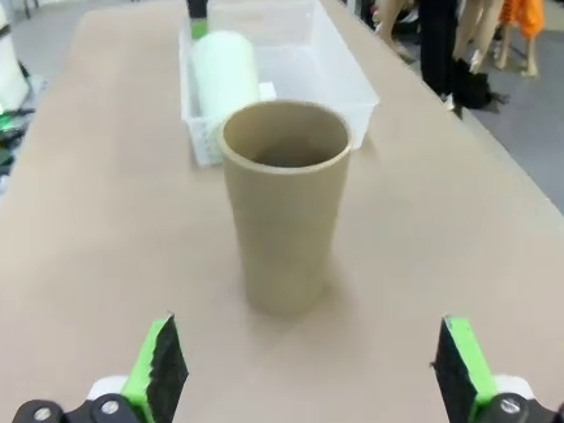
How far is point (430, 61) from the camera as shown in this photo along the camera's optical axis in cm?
208.5

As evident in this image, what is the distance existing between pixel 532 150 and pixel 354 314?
6.791ft

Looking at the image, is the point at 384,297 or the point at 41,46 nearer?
the point at 384,297

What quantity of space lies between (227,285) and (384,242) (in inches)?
6.08

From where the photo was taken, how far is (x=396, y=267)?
42.1 cm

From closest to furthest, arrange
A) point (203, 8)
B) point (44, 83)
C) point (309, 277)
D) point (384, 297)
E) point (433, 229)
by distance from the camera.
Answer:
point (309, 277) → point (384, 297) → point (433, 229) → point (203, 8) → point (44, 83)

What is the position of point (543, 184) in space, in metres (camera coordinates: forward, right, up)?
(1.873, 1.158, 0.112)

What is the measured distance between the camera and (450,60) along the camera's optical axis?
210.6cm

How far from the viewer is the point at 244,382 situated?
1.107 ft

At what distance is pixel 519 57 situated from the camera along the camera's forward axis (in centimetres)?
287.9

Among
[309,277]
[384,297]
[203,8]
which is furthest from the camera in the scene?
[203,8]

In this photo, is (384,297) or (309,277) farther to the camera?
(384,297)

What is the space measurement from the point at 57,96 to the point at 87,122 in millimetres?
115

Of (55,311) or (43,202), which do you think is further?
(43,202)

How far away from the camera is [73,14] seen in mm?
3361

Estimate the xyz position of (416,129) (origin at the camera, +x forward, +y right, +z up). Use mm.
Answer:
(591, 174, 106)

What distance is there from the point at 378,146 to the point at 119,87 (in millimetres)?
396

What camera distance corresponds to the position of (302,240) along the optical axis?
0.313 meters

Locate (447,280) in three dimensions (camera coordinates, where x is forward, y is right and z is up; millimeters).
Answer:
(409, 150, -64)

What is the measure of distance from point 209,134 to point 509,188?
34.7 centimetres

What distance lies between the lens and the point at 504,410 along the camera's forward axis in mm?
87

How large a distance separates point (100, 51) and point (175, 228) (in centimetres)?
50.0

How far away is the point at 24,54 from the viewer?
2836 millimetres
